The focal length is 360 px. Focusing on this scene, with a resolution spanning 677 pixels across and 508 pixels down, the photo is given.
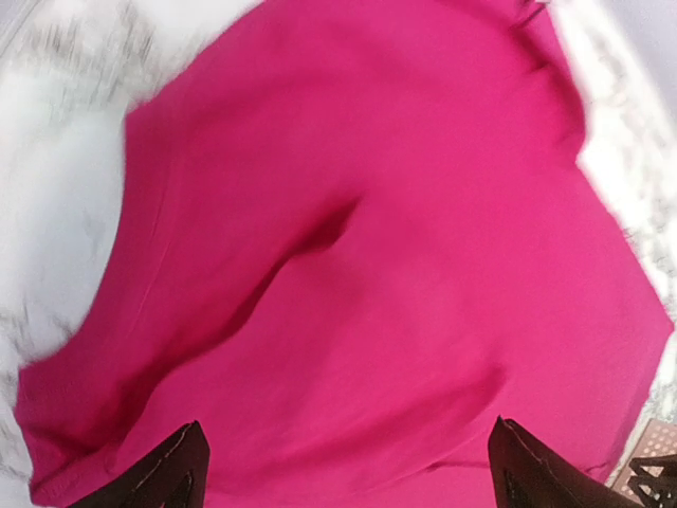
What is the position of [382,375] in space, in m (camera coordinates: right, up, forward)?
(0.020, -0.062, 0.188)

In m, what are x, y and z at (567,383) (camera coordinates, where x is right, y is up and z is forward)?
(0.206, -0.113, 0.274)

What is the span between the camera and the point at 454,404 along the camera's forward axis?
20.8 centimetres

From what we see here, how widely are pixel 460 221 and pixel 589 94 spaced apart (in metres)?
0.209

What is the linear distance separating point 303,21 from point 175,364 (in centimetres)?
17.9

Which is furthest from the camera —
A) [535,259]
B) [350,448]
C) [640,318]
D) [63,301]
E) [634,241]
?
[640,318]

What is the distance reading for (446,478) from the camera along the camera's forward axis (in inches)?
8.84

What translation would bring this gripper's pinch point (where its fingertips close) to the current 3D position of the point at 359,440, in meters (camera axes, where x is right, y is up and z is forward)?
(0.007, -0.050, 0.094)

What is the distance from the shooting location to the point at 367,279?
178 millimetres

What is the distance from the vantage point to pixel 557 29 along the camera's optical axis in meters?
0.228

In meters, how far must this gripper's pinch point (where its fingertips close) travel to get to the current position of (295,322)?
0.082

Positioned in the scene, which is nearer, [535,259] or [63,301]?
[63,301]

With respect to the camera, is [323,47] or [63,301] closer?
[63,301]

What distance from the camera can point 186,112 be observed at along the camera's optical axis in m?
0.140

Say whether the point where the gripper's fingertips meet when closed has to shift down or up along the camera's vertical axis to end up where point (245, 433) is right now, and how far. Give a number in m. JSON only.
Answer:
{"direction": "down", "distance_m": 0.034}

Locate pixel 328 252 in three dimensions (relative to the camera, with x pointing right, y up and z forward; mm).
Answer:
(-8, 4, 168)

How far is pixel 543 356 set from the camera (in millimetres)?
249

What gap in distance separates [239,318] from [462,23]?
0.220 metres

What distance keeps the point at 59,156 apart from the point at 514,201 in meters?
0.260

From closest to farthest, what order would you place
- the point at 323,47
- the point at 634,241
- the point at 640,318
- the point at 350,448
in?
the point at 323,47 → the point at 350,448 → the point at 634,241 → the point at 640,318

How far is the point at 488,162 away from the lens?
0.668 feet

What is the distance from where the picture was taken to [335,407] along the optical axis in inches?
7.08

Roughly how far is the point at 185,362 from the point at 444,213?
155mm

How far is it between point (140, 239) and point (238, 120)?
0.070 metres

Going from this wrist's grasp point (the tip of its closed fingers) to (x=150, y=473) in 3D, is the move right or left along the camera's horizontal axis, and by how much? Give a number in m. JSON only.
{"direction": "left", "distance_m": 0.045}

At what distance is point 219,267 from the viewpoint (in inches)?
5.98

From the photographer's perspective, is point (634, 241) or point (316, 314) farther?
point (634, 241)
